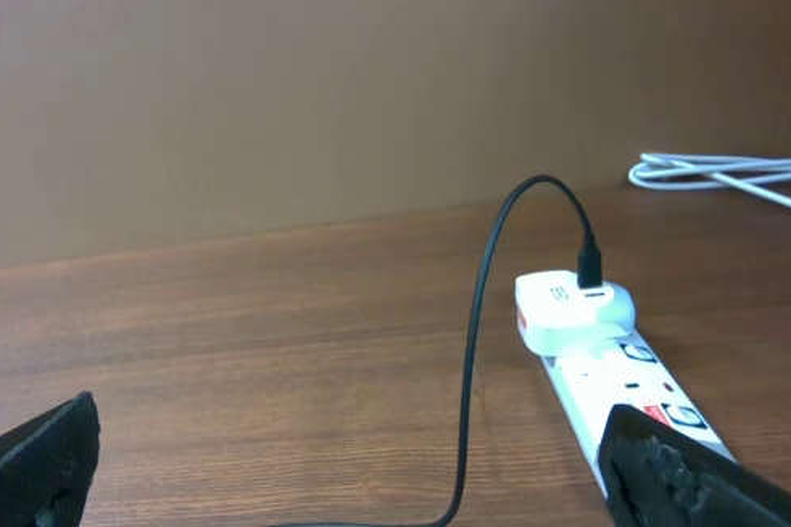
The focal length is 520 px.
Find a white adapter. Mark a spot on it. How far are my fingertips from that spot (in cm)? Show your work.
Where the fingertips would meet: at (349, 427), depth ≈ 9.5 cm
White adapter: at (575, 323), depth ≈ 32.2 cm
Forward = object depth − fingertip depth = 32.2 − 9.5 = 22.7 cm
Right of the fingertips ≈ 13.9 cm
Down from the fingertips ≈ 1.9 cm
Distance = √(forward² + right² + down²) = √(22.7² + 13.9² + 1.9²) = 26.7 cm
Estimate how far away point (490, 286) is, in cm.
46.3
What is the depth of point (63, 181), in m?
0.612
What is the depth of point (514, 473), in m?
0.292
